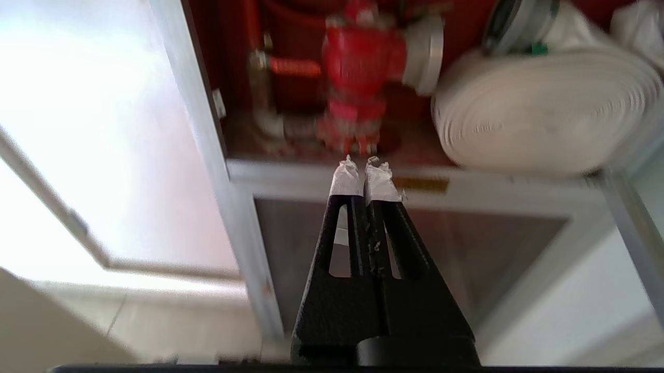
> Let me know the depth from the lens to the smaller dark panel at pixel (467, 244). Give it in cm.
Around 64.5 cm.
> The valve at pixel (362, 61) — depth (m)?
Around 0.440 m.
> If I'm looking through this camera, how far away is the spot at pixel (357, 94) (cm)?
Around 48.6 cm.
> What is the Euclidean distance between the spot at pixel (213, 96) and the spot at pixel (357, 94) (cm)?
Around 20.4 cm.
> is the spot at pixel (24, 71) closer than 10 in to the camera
No.
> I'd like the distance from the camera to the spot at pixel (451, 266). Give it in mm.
Around 706 mm.
